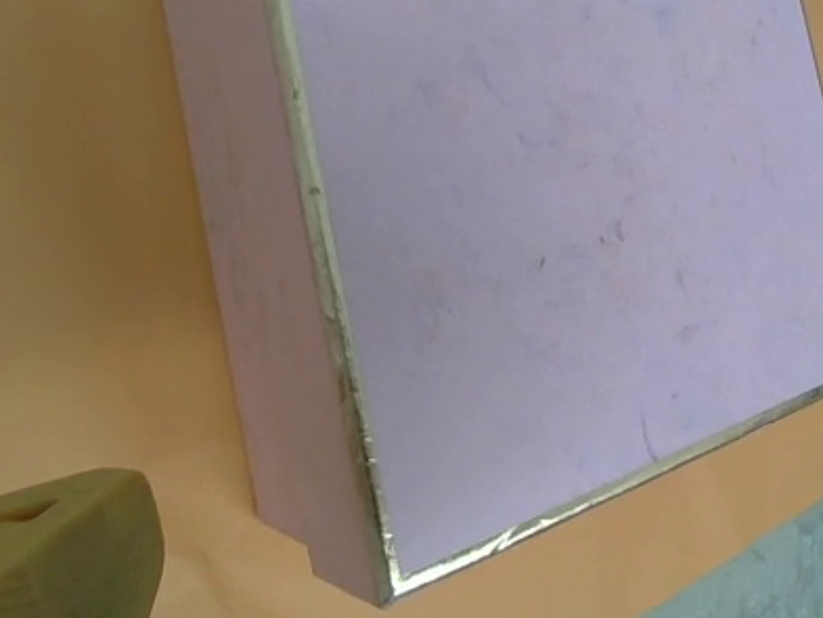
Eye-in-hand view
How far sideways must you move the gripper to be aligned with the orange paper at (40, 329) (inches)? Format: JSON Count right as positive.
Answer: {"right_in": -3.9}
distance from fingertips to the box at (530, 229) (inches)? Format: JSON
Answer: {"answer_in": 2.7}
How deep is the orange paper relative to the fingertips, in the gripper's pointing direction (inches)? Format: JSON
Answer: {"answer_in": 2.7}
